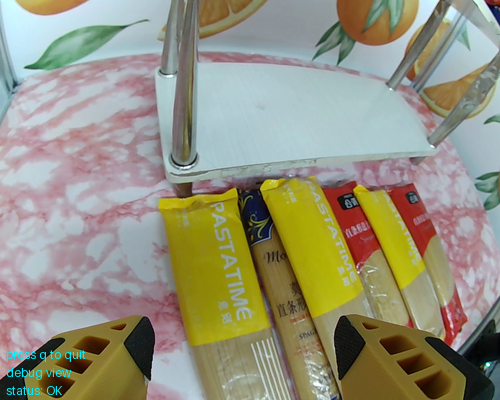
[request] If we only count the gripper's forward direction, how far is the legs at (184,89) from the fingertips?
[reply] 0.129 metres
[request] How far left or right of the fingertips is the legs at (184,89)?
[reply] 0.031 metres to the left
